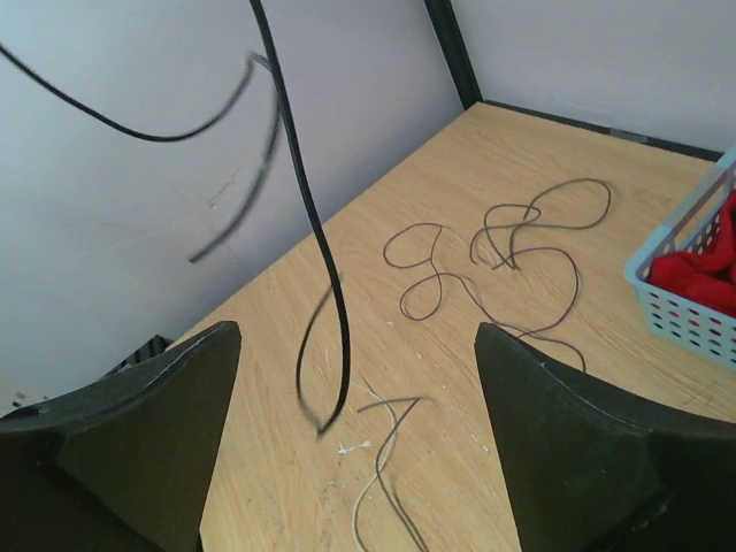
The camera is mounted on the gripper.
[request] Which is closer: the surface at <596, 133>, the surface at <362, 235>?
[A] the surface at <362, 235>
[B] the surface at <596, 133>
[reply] [B] the surface at <596, 133>
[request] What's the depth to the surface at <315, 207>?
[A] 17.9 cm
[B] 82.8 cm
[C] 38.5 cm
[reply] [B] 82.8 cm
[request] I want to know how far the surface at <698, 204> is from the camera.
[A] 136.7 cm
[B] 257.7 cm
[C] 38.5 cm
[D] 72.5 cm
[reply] [C] 38.5 cm
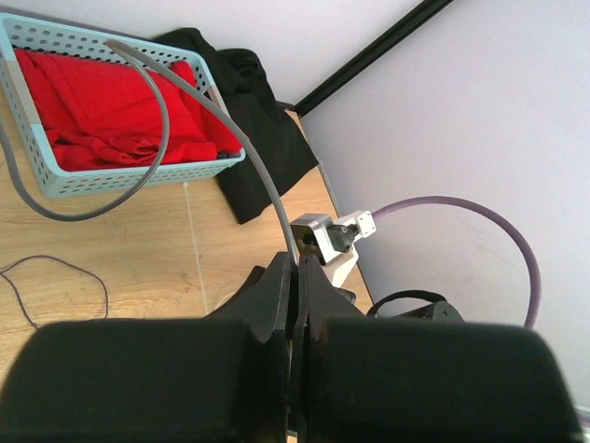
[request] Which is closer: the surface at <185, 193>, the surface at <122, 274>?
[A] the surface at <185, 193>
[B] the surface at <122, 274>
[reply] [B] the surface at <122, 274>
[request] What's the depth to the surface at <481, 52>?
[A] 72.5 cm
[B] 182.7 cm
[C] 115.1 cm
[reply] [A] 72.5 cm
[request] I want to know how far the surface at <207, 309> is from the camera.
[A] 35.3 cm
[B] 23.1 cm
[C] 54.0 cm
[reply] [C] 54.0 cm
